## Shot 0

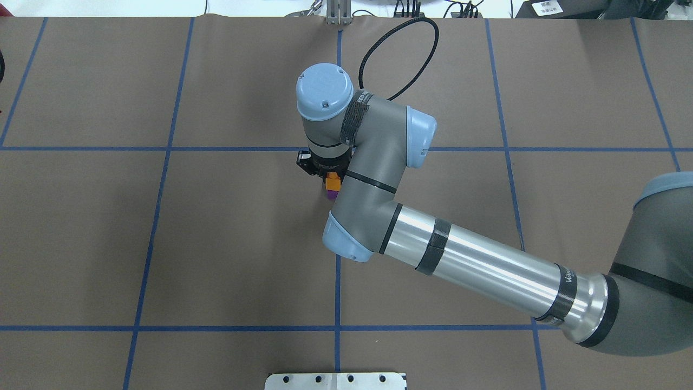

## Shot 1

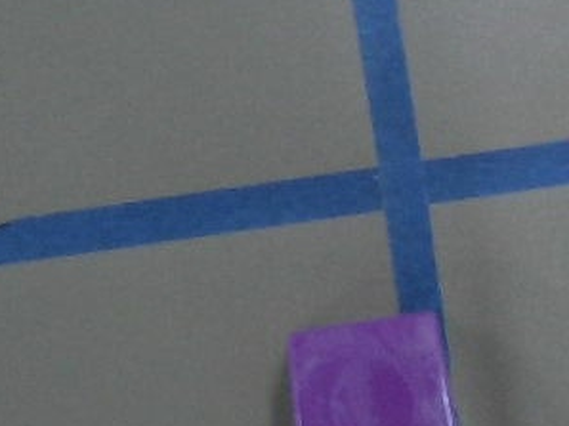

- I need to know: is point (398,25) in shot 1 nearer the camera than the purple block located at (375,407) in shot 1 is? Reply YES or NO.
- NO.
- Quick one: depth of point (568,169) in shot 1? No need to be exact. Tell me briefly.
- 0.19 m.
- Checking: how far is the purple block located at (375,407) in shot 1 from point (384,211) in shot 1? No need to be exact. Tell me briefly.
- Around 0.05 m.
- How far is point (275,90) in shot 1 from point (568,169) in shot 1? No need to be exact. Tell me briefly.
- Best guess: 0.07 m.
